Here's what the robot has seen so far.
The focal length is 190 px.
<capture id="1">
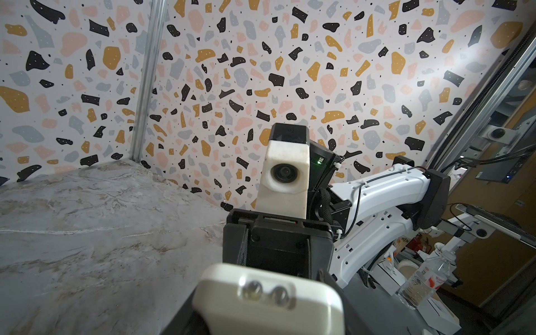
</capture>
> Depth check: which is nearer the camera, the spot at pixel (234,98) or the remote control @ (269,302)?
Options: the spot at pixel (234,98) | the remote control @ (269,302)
the remote control @ (269,302)
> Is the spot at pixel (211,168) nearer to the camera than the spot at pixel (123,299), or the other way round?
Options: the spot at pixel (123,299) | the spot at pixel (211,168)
the spot at pixel (123,299)
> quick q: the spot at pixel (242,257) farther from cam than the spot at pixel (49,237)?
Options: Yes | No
No
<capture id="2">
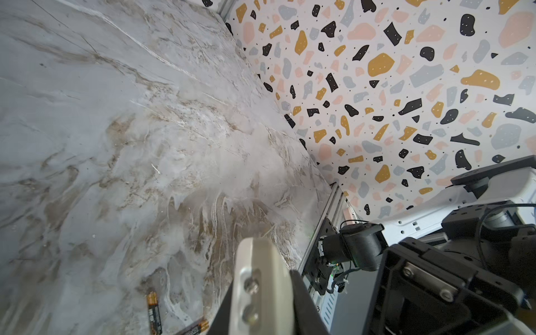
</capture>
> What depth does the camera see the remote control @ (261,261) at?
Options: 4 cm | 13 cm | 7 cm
7 cm
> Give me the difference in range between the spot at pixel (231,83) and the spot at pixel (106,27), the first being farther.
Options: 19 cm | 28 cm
19 cm
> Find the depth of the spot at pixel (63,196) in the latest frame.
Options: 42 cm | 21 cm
21 cm
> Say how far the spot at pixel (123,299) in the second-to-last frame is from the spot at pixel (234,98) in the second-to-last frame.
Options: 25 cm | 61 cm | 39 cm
61 cm
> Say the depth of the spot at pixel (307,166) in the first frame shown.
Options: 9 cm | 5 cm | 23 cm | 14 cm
14 cm
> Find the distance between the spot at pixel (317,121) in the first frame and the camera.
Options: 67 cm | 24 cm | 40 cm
67 cm
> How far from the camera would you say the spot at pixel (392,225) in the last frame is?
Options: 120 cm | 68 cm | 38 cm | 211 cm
38 cm
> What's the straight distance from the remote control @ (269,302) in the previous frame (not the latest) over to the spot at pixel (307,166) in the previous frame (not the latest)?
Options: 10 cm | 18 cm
10 cm
